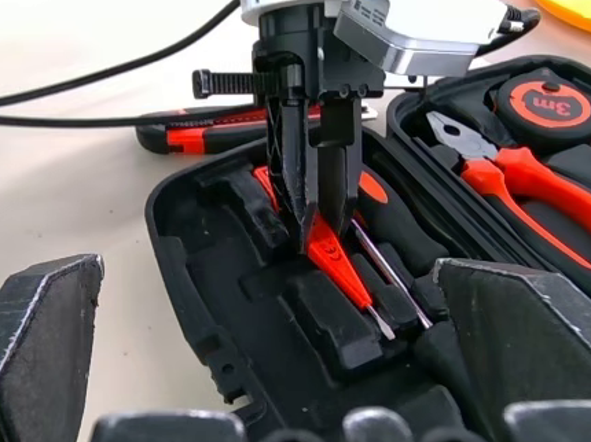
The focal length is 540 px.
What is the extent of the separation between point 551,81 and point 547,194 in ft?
0.324

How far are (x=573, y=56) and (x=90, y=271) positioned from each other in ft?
1.417

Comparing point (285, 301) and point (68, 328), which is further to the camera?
point (285, 301)

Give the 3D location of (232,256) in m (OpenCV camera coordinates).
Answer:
(-0.032, 0.018, 0.279)

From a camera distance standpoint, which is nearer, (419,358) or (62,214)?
(419,358)

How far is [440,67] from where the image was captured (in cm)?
19.0

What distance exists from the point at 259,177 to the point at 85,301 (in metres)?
0.212

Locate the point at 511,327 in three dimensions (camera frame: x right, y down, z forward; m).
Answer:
(0.031, 0.015, 0.080)

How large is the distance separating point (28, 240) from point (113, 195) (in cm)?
5.6

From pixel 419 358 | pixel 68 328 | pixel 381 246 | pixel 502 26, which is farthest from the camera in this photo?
pixel 381 246

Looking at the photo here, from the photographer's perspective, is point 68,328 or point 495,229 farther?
point 495,229

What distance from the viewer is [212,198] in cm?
30.0

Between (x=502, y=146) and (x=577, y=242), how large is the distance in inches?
2.88

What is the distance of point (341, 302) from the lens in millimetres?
243

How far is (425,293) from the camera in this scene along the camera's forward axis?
0.246 meters

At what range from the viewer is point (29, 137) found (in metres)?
0.362

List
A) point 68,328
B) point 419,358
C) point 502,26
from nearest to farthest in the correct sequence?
point 68,328 < point 502,26 < point 419,358

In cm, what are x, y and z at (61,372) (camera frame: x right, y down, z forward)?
(-3.3, 2.1, 7.3)

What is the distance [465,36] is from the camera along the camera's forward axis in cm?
18.2

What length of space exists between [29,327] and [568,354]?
0.065m

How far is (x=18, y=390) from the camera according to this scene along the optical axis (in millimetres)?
58

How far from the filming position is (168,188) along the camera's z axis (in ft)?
0.935

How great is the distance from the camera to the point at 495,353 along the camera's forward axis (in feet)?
0.280
